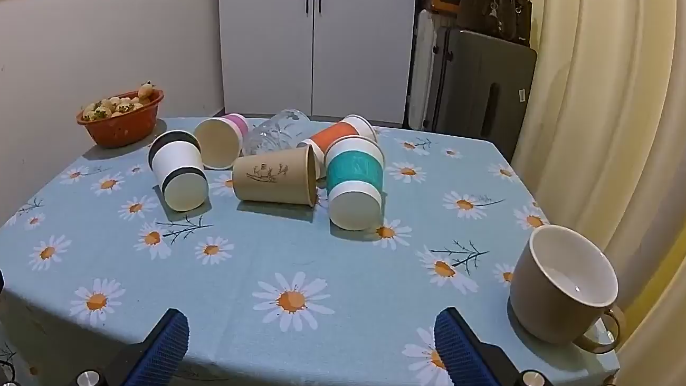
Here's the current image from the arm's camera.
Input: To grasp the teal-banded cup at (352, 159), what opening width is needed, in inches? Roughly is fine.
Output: 2 in
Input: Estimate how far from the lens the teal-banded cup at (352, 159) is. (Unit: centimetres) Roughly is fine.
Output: 34 cm
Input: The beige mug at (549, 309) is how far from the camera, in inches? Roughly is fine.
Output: 8 in
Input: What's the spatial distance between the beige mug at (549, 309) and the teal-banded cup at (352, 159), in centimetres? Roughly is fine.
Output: 24 cm
